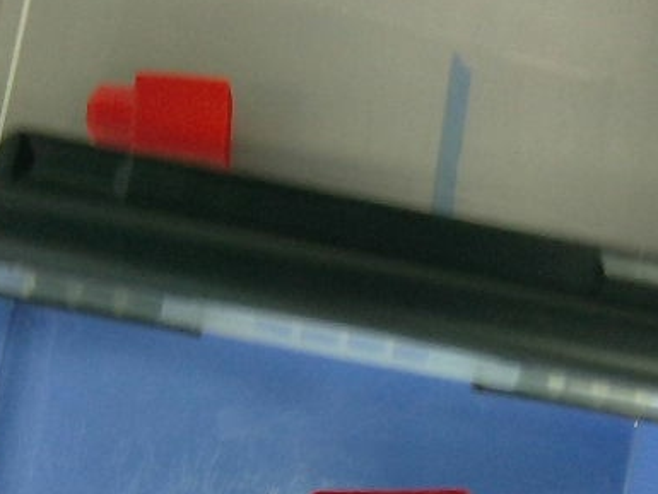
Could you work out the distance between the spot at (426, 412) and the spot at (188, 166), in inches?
Around 7.8 in.
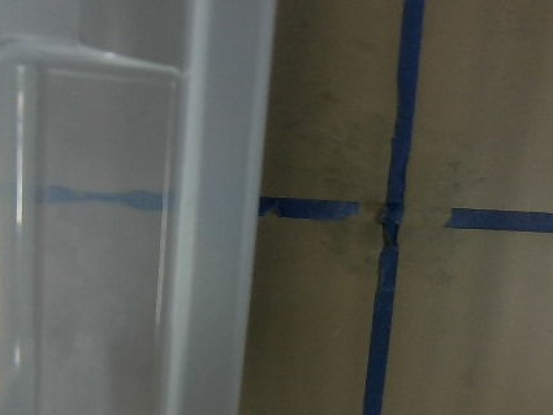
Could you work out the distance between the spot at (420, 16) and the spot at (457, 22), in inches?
Around 0.7 in.
